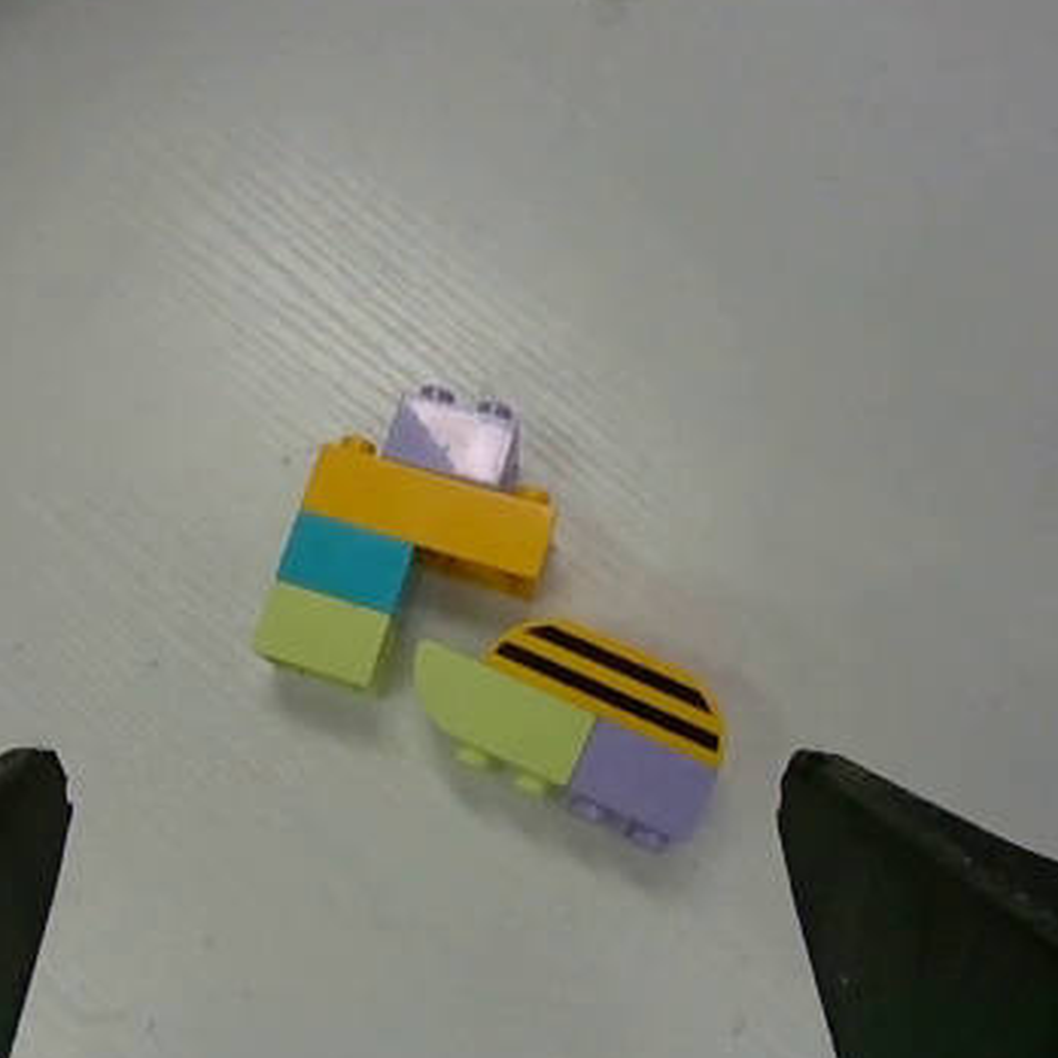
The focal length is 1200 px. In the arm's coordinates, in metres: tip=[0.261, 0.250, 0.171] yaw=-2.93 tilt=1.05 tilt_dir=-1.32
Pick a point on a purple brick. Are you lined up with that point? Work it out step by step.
Purple brick: at (630, 782)
Where the gripper would land if lowered vertically: (469, 814)
Offset right in the picture ~ 0.040 m
Offset up in the picture ~ 0.006 m
Picture right, in the arm's axes = (cos(yaw), sin(yaw)) = (cos(-2.93), sin(-2.93)) = (-0.978, -0.210)
Picture up, in the arm's axes = (-sin(yaw), cos(yaw)) = (0.210, -0.978)
Move = offset right * picture right + offset up * picture up = 0.040 * (-0.978, -0.210) + 0.006 * (0.210, -0.978) = (-0.038, -0.014) m
Goal = tip + move = (0.261, 0.250) + (-0.038, -0.014) = (0.223, 0.236) m
Length of the move = sqrt((-0.038)**2 + (-0.014)**2) = 0.040 m
Lined up (within 0.02 m)? 0.040 >= 0.02, so no
